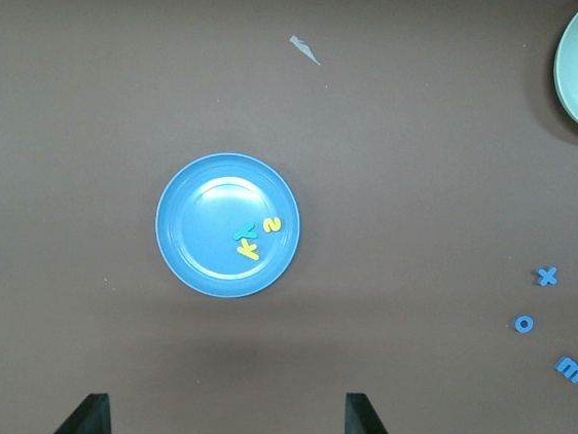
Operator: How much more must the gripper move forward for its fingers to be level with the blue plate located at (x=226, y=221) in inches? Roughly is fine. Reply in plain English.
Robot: Measured along the approach axis, the fingertips are short of the blue plate located at (x=226, y=221) by 16 inches.
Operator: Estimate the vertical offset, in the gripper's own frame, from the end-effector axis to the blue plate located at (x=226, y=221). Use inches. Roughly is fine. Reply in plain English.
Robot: To line the gripper up with the blue plate located at (x=226, y=221) in its own frame, it must move 3 inches up.
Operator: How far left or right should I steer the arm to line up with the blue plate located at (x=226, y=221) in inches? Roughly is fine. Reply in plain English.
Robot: The arm's lateral step to align the jaws with the blue plate located at (x=226, y=221) is 1 inch to the left.
